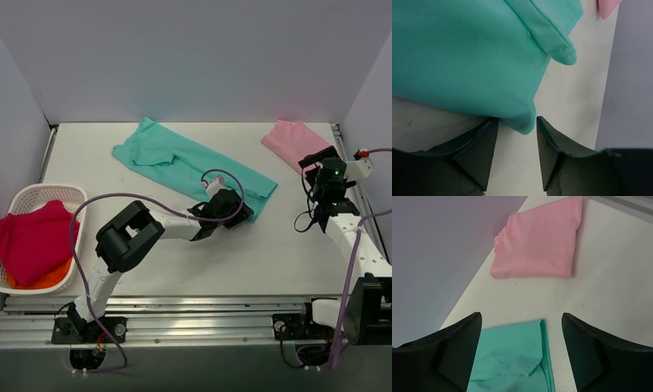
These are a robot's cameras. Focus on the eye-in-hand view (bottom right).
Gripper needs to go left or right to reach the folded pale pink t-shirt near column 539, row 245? right
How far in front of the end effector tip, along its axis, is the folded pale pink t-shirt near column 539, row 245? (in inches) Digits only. 9.1
